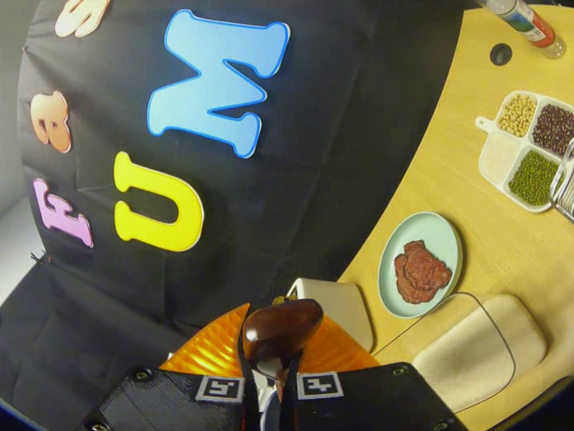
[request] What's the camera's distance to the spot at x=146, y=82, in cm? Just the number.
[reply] 47.2
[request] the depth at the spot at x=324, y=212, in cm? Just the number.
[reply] 65.5
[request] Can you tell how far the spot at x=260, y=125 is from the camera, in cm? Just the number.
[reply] 53.3
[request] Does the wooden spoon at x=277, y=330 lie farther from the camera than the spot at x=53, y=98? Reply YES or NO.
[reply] NO
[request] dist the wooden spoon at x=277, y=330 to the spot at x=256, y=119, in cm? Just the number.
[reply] 51.6
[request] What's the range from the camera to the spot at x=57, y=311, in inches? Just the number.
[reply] 33.1
